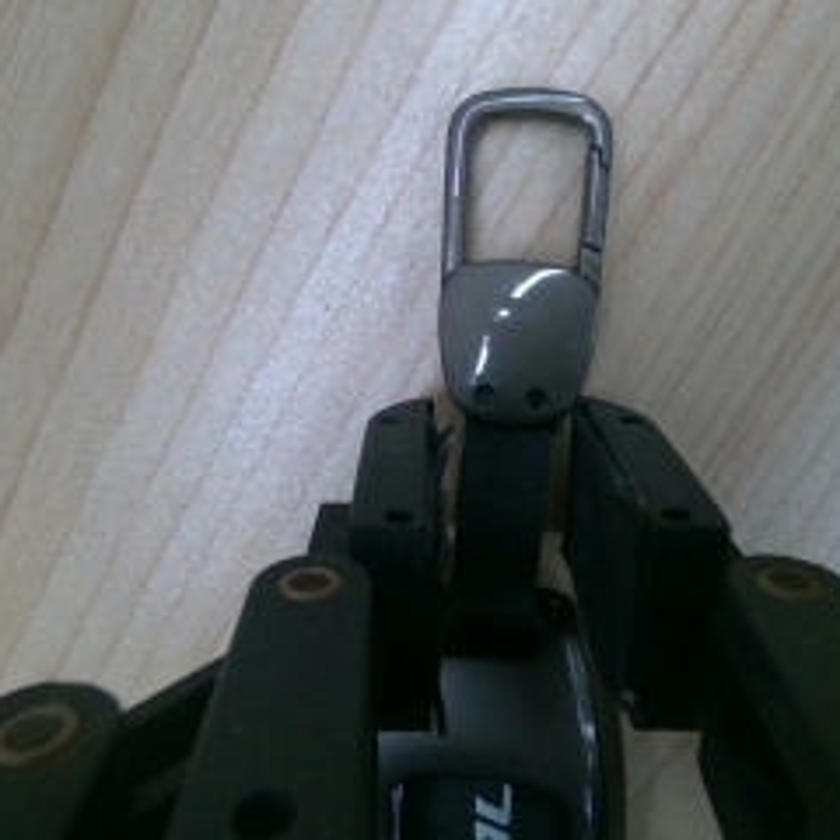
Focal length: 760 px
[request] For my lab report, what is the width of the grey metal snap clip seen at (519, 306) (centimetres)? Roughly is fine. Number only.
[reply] 2
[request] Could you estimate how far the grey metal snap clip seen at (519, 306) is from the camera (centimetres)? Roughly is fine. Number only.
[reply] 8
